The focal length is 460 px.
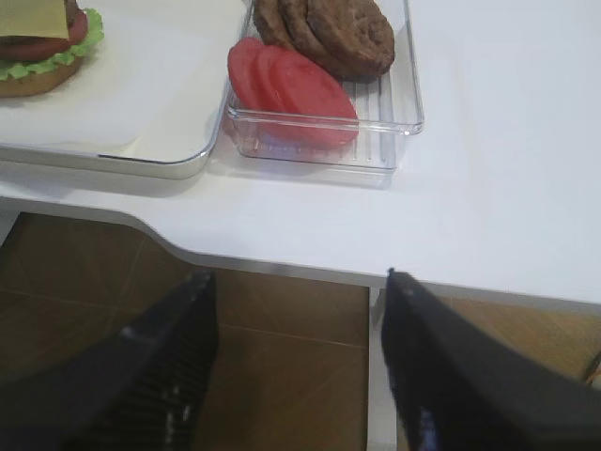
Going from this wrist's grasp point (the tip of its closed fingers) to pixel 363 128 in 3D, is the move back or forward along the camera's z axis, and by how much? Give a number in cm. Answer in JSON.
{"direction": "forward", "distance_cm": 18.3}

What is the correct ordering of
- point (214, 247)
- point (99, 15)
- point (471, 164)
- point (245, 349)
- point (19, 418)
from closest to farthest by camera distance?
point (19, 418)
point (214, 247)
point (471, 164)
point (99, 15)
point (245, 349)

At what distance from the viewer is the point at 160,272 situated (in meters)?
1.18

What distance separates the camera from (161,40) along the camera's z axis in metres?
0.42

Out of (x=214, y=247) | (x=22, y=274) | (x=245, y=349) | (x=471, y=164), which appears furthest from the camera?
(x=22, y=274)

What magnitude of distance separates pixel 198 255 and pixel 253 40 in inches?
6.45

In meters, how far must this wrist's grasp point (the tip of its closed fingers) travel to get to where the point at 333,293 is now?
1.06

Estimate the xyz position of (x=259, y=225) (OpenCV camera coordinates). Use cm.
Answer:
(-3.0, 0.9, 31.4)

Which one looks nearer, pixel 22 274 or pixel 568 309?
pixel 568 309

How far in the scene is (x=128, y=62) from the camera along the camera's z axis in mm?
397

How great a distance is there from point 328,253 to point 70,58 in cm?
25.2

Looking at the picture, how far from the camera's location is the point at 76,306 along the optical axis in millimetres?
1116

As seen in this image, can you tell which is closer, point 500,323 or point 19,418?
point 19,418

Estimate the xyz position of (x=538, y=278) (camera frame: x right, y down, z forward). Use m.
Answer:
(0.155, 0.044, 0.304)

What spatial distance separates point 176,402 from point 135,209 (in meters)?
0.25

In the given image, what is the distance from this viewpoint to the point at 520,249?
1.039 feet

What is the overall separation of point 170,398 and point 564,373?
1253mm

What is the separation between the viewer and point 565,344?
1.14 meters

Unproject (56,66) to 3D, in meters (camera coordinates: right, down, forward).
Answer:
(-0.190, -0.112, 0.357)

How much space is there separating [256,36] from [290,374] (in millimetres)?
840

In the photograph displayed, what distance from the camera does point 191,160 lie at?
31.0cm

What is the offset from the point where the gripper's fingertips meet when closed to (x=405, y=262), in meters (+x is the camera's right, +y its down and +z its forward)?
(0.068, 0.009, 0.182)

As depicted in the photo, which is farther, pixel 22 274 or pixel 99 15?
pixel 22 274

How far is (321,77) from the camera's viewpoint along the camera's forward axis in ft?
1.19

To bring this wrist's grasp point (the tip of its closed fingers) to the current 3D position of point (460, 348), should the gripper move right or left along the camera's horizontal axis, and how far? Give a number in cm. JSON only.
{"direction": "right", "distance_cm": 2.7}

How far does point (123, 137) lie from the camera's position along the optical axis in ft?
1.14

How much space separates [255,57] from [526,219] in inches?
8.88
